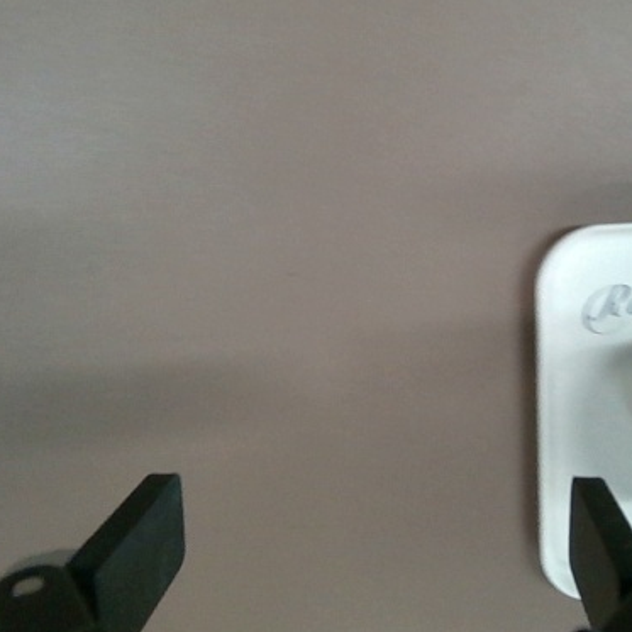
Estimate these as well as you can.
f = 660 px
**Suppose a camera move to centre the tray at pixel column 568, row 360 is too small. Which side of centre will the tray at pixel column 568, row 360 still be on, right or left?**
right

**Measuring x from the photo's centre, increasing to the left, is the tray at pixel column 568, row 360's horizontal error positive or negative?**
negative

